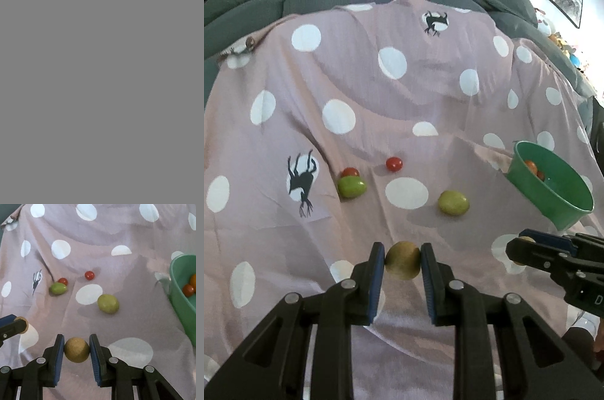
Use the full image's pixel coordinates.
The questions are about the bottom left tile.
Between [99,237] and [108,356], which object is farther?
[99,237]

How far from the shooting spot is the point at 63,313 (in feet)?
0.891

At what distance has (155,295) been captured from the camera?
0.688 feet

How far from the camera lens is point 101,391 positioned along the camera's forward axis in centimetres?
13.7

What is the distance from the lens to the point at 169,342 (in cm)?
14.1

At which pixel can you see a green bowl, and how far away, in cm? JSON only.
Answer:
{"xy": [181, 305], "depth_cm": 14.3}

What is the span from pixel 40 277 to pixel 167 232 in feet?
1.430

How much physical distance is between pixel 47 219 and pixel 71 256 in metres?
0.175

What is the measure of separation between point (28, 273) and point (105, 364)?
404 millimetres

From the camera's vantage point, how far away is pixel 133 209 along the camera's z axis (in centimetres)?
28.3

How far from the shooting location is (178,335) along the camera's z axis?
0.139 meters

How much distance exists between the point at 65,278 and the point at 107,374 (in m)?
0.327

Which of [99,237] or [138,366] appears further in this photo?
[99,237]

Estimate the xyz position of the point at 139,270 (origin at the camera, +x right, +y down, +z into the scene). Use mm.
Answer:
(104, -75, 282)

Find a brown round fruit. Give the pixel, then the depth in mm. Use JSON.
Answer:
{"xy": [76, 349], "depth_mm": 103}

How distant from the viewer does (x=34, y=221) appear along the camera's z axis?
1.074 ft

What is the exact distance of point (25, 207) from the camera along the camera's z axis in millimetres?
310

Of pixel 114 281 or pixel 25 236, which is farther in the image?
pixel 25 236

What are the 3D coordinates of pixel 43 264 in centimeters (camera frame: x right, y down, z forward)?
(-16.8, -12.1, 34.2)
